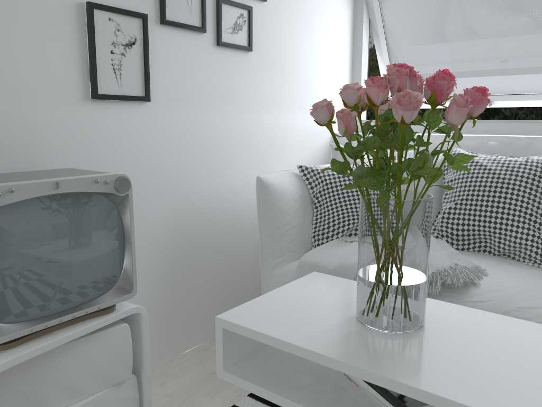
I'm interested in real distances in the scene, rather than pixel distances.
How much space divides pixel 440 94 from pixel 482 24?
1.91 metres

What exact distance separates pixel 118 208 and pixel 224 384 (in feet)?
2.92

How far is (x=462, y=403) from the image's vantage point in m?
0.80

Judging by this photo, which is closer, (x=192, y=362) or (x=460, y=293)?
(x=460, y=293)

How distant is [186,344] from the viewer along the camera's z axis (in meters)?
2.04

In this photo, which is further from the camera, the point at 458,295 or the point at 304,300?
the point at 458,295

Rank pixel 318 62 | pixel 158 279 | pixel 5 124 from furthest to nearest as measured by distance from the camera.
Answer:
pixel 318 62 > pixel 158 279 > pixel 5 124

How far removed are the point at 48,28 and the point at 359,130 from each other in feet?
6.38

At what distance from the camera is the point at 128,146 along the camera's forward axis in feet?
5.57

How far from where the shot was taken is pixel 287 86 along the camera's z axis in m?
2.40

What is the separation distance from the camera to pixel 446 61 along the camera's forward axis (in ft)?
9.25

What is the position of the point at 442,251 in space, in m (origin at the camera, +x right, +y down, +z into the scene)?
(0.65, 0.18, 1.78)

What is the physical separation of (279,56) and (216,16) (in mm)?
458

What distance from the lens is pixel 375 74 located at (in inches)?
287

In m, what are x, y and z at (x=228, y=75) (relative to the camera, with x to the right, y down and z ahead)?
(-0.18, -0.56, 2.06)

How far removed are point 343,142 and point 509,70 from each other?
3.29ft

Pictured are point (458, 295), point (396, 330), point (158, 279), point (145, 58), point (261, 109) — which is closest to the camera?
point (396, 330)

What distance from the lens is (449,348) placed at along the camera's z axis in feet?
3.27

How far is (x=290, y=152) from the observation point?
249 centimetres

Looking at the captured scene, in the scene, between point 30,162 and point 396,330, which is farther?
point 30,162

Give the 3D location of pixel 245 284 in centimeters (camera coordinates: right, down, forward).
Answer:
(-12, 40, 231)

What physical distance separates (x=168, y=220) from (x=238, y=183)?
44 centimetres

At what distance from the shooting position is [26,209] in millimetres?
1068
